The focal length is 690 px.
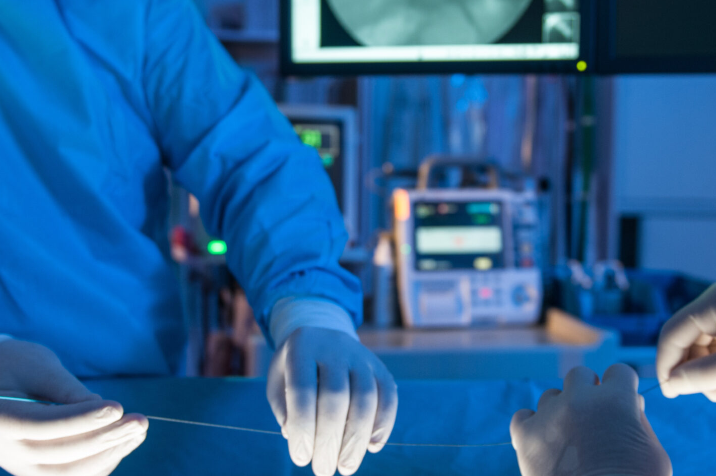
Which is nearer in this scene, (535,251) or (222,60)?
(222,60)

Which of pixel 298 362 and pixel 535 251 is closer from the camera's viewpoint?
pixel 298 362

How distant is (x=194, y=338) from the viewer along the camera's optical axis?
108 inches

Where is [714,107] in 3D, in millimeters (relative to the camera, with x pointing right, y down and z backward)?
(1624, -593, -3102)

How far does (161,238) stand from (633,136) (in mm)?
2690

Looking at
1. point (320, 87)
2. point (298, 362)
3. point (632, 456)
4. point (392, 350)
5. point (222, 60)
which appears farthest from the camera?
point (320, 87)

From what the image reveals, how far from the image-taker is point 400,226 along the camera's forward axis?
77.3 inches

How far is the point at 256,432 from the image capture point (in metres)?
0.70

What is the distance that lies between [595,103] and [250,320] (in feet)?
5.96

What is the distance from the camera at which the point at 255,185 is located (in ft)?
2.92

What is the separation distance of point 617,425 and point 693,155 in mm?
2975

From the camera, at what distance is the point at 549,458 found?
0.56m

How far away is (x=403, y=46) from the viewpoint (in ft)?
3.86

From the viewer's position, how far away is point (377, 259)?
78.0 inches

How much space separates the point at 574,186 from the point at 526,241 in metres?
1.05

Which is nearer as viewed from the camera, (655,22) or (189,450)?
(189,450)

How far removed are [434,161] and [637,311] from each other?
75cm

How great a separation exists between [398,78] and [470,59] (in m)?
1.87

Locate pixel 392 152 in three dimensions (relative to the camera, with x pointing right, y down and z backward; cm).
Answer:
(15, -37, -294)

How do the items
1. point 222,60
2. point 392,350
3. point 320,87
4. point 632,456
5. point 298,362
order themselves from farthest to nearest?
1. point 320,87
2. point 392,350
3. point 222,60
4. point 298,362
5. point 632,456

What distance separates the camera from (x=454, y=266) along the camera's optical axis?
196cm

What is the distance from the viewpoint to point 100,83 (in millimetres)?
885

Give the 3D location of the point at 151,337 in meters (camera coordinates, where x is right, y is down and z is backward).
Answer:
(-0.27, 0.13, -0.92)
